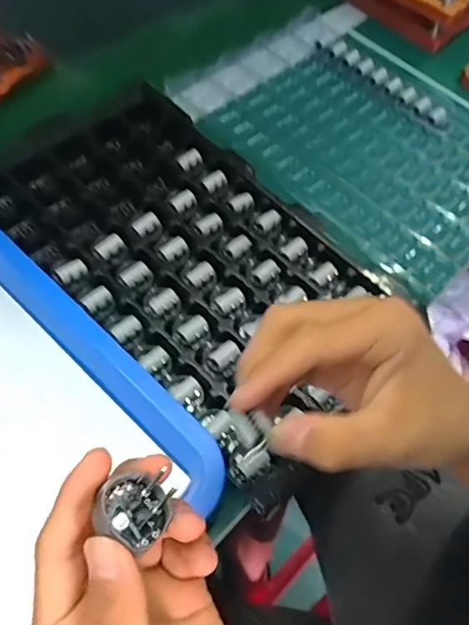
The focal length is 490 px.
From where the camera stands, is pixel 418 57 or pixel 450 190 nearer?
pixel 450 190

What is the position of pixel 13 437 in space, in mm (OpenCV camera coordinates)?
(-157, 89, 354)

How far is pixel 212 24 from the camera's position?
1.15 m

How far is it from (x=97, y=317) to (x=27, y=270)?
0.06 meters

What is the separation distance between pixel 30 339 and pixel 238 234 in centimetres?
18.1

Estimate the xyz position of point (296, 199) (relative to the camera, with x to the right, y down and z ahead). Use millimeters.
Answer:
(57, -101, 436)

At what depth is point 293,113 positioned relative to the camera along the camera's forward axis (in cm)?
50.0

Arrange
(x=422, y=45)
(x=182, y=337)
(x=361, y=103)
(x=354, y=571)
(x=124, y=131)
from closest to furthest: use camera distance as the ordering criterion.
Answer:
(x=182, y=337), (x=354, y=571), (x=124, y=131), (x=361, y=103), (x=422, y=45)

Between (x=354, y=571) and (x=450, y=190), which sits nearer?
(x=354, y=571)

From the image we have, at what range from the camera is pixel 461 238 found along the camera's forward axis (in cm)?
43.3

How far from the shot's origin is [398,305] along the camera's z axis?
8.19 inches

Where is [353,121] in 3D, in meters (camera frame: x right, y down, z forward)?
(0.125, -0.199, 0.507)

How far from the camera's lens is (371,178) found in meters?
0.46

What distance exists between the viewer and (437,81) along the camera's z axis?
0.56 meters

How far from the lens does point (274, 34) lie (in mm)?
1091

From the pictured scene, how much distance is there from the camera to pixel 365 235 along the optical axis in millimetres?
427

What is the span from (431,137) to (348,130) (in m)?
0.09

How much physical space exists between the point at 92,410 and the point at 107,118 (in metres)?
0.26

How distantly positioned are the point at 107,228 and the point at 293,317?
23.2cm

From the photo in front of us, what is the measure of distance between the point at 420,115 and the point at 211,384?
37.5 cm

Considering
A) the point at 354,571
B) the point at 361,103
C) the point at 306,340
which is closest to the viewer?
the point at 306,340

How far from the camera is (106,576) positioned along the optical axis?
0.17 meters

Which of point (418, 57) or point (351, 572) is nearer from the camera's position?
point (351, 572)
